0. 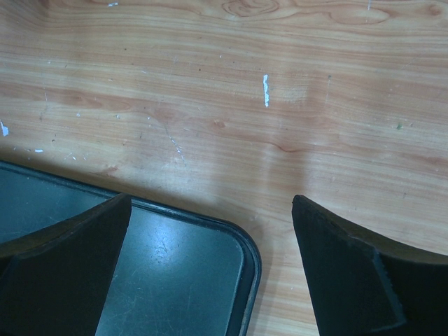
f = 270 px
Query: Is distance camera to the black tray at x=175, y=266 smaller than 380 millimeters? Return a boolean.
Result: True
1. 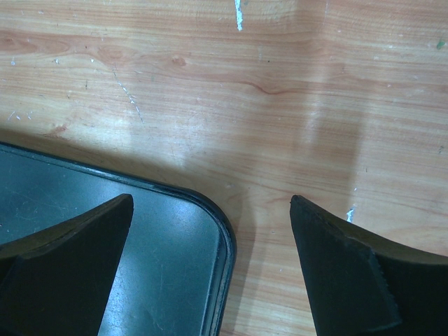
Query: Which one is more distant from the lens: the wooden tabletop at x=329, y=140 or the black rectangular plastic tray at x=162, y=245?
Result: The black rectangular plastic tray
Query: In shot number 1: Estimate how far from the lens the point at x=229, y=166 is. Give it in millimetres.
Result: 178 millimeters
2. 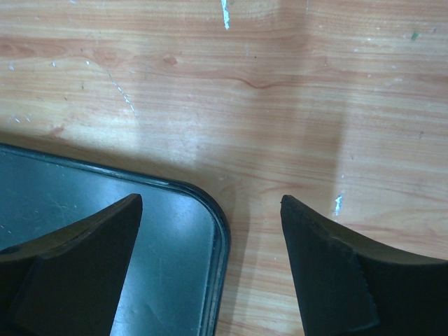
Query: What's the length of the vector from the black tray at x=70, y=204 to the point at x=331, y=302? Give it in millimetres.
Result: 210 millimeters
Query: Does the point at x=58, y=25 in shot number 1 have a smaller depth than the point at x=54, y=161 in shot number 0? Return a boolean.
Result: True
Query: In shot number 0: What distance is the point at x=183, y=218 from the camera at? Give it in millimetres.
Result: 239 millimeters
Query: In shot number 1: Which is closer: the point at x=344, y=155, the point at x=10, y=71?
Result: The point at x=344, y=155
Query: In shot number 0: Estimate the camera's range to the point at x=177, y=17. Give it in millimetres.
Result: 231 millimeters
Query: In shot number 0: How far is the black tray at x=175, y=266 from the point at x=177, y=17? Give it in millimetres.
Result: 218 millimeters
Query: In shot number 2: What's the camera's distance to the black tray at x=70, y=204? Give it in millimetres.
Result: 222 millimeters
